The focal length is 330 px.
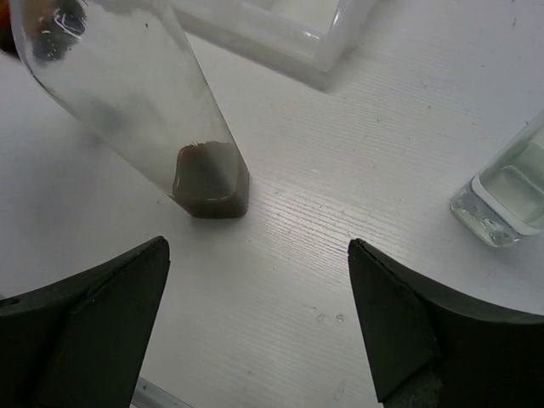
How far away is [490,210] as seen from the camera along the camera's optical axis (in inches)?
9.20

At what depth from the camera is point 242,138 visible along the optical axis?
0.319 meters

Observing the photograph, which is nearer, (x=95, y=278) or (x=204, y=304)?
(x=95, y=278)

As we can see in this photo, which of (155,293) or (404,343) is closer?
(404,343)

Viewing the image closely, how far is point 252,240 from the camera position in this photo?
285 millimetres

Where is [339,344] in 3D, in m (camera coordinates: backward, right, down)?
(-0.250, 0.051, 0.102)

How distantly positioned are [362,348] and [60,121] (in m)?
0.371

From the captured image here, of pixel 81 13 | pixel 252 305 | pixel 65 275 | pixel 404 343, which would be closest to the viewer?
pixel 404 343

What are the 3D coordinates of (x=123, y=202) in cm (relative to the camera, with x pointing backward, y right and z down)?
(-31.2, -14.0, -0.6)

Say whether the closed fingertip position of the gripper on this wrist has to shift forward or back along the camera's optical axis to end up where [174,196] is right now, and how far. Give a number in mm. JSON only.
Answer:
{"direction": "forward", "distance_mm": 95}

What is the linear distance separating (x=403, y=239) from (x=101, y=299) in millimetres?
235

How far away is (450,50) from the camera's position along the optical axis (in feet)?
1.053

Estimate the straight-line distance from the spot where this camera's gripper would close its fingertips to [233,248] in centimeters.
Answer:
13.8

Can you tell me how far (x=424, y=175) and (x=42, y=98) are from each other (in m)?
0.408

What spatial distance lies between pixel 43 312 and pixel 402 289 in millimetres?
85

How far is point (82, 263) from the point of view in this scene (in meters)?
0.298

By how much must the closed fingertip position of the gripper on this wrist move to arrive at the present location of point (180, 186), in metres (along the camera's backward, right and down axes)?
(-0.075, -0.056, -0.032)

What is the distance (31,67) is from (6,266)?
260 millimetres

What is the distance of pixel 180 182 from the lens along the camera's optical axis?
0.714 feet

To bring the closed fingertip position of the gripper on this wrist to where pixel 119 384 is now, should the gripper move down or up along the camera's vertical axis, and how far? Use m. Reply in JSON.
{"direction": "down", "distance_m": 0.038}

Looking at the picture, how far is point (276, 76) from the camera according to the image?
1.105 ft

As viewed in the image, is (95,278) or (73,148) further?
(73,148)

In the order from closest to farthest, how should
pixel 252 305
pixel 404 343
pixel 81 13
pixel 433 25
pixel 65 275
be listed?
pixel 404 343, pixel 81 13, pixel 252 305, pixel 65 275, pixel 433 25

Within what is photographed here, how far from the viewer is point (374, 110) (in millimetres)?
311

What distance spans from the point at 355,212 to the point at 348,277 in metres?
0.056

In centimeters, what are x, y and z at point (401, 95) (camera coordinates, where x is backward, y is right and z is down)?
(-31.2, 12.2, -10.7)

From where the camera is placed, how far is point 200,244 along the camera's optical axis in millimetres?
289
